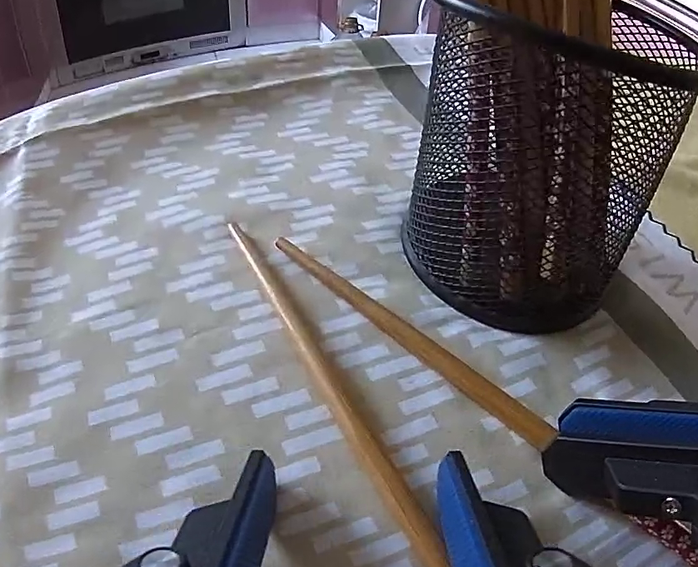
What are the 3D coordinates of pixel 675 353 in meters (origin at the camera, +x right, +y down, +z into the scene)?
(0.118, 0.022, 0.156)

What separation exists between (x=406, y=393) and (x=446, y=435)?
1.7 centimetres

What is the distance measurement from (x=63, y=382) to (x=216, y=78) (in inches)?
7.07

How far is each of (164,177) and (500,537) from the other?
19.1 centimetres

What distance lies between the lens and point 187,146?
0.23 metres

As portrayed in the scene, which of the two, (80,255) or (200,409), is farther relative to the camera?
(80,255)

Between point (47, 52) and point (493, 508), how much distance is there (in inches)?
95.34

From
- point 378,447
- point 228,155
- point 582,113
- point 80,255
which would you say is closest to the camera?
point 582,113

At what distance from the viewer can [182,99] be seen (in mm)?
240

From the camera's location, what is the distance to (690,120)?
304 millimetres

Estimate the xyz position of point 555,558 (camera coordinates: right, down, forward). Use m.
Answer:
(0.035, 0.045, 0.071)

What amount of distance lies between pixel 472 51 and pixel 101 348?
0.448 ft

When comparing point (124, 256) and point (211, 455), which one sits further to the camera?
point (124, 256)

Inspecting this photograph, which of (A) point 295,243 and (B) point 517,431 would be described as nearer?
(B) point 517,431

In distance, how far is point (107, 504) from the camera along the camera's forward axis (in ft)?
0.37

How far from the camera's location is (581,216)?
0.13 meters

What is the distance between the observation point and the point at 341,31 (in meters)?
1.55

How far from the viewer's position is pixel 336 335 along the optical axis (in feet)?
0.51

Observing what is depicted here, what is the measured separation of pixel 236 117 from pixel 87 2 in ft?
7.07

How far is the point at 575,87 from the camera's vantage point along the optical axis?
104mm

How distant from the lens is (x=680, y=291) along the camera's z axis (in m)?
0.18

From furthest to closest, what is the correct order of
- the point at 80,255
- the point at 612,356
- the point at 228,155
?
the point at 228,155
the point at 80,255
the point at 612,356

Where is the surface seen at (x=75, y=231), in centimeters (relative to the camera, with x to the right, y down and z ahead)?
(-10.9, -2.3, 18.4)
